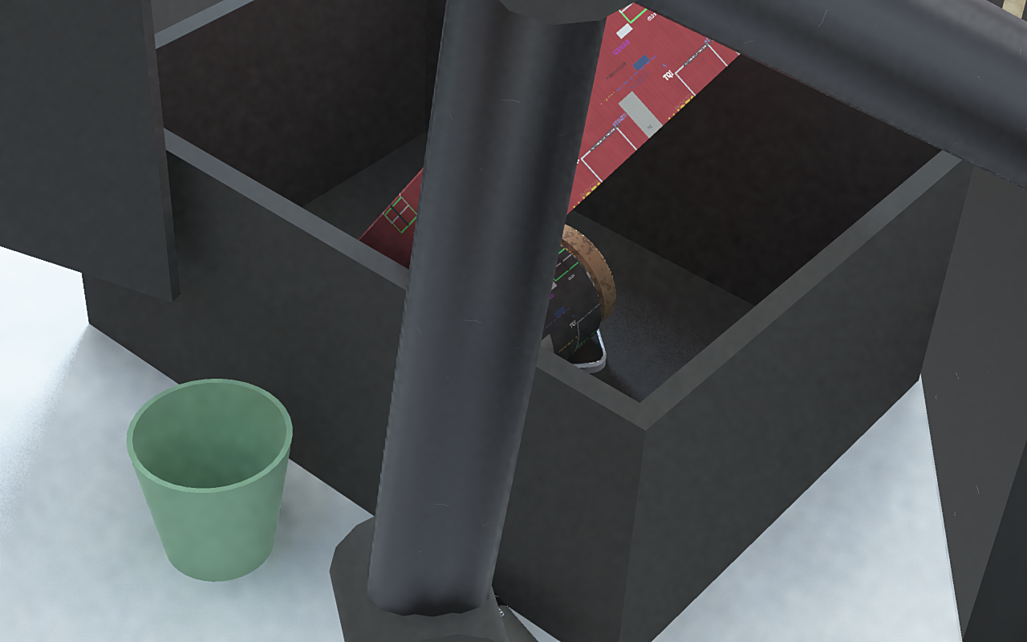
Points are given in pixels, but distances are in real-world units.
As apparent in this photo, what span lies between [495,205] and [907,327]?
537mm

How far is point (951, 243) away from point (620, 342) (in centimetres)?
20.5

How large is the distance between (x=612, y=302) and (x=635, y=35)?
212mm

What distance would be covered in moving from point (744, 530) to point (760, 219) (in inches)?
8.54

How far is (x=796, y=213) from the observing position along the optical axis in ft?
3.42

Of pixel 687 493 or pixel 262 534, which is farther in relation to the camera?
pixel 262 534

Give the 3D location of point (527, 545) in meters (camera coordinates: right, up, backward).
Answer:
(0.007, -0.111, -0.874)

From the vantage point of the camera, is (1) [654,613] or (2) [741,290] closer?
(1) [654,613]

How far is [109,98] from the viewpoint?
0.86 meters

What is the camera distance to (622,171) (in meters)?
1.12

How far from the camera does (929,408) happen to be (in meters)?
2.00

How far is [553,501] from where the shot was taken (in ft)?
2.76

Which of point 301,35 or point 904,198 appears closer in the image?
point 904,198

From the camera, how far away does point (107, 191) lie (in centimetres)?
90.5

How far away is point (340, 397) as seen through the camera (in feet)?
3.02

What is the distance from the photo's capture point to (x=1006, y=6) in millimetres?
2421

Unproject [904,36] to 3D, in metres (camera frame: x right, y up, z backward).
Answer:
(0.110, 0.080, -0.498)
